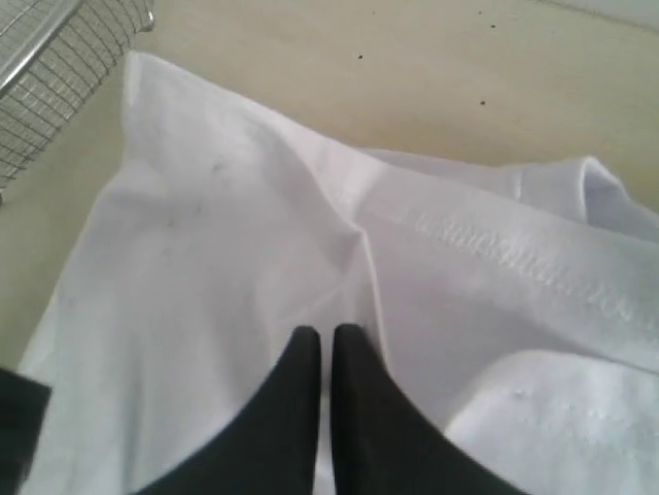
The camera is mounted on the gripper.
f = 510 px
Looking through the camera, the point at (591, 14) is about 20.1 centimeters away.
Of the pair the point at (295, 58) and the point at (154, 25), the one farther out is the point at (154, 25).
Along the camera's viewing axis, the point at (541, 172) is 14.5 centimeters out.
The point at (154, 25) and the point at (336, 121) are 14.7 centimeters apart.
The distance between the lens and the point at (250, 88) is 25.1 centimeters.
